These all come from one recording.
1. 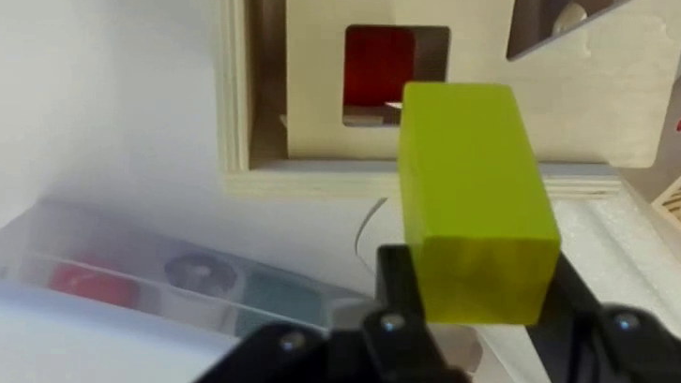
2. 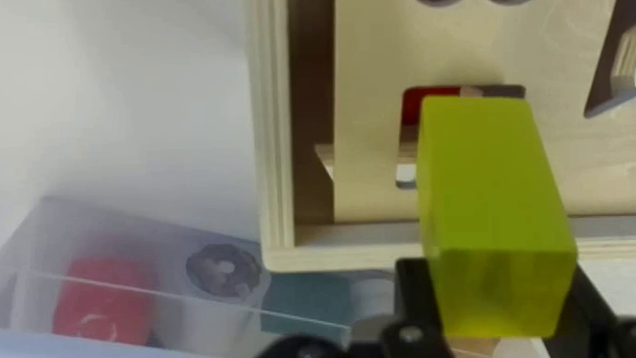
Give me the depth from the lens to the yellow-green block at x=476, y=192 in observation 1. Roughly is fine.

6 inches

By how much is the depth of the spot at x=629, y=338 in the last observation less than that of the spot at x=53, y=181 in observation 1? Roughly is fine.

10 inches

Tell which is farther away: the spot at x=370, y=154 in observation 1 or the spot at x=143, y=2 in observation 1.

the spot at x=143, y=2 in observation 1

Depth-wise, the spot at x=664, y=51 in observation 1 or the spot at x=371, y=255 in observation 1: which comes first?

the spot at x=664, y=51 in observation 1

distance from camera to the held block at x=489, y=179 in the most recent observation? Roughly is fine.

6 inches

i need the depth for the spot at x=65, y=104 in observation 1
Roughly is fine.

14 inches

